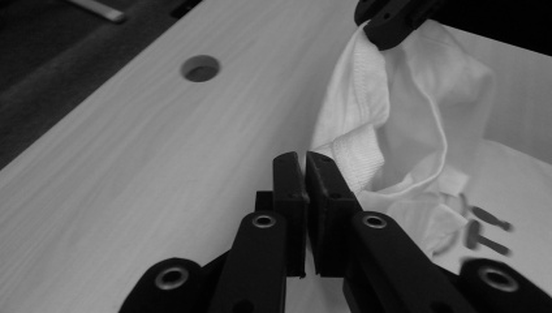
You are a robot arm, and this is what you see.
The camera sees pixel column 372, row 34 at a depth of 137mm.
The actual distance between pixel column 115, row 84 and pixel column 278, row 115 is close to 202mm.
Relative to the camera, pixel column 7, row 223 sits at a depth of 250mm.
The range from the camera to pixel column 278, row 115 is 318mm.
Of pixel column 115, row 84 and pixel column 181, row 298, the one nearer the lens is pixel column 181, row 298.
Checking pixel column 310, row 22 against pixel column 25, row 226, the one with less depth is pixel column 25, row 226.
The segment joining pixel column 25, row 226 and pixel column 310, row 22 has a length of 406mm.
